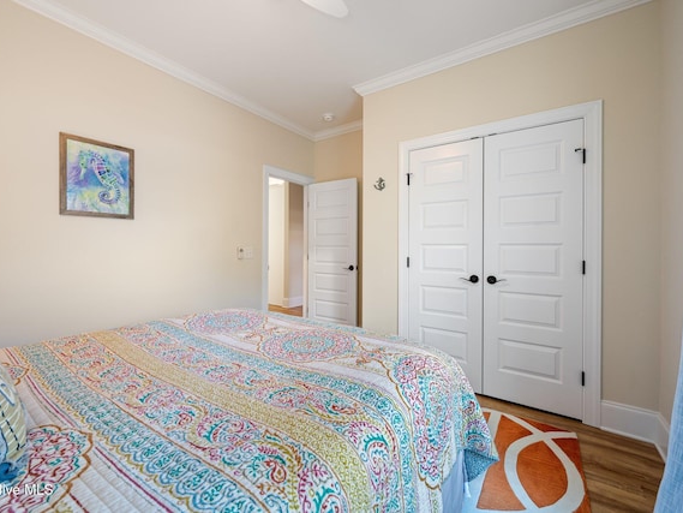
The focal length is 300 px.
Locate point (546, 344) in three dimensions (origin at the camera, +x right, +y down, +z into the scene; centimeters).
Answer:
(150, 65, 228)

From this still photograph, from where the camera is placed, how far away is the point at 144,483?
1.91 ft

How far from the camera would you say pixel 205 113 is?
112 inches

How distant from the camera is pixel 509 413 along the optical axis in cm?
226

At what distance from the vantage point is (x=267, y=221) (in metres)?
3.52

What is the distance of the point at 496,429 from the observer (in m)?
2.06

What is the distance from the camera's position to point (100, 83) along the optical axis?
2122 mm

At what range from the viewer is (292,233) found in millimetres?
6001

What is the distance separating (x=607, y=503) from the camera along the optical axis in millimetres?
1482

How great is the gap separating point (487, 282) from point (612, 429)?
1188 millimetres

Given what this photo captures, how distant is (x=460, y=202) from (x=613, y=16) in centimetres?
146

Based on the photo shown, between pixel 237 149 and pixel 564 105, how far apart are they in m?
2.86

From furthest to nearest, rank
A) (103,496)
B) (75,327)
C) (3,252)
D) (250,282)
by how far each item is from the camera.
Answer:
(250,282) → (75,327) → (3,252) → (103,496)

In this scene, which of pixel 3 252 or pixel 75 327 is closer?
pixel 3 252

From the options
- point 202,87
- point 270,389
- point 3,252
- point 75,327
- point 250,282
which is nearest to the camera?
point 270,389

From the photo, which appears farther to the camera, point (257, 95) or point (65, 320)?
point (257, 95)

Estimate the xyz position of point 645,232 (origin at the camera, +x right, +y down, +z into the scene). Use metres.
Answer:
(1.90, -0.15, 1.98)

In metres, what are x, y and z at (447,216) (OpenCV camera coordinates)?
(0.91, -0.34, 2.65)

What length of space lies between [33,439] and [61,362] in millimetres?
646

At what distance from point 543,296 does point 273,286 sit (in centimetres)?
500

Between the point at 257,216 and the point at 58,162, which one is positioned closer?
the point at 58,162

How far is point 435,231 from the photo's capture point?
2.71m

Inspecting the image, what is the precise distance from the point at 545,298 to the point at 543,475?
115 cm
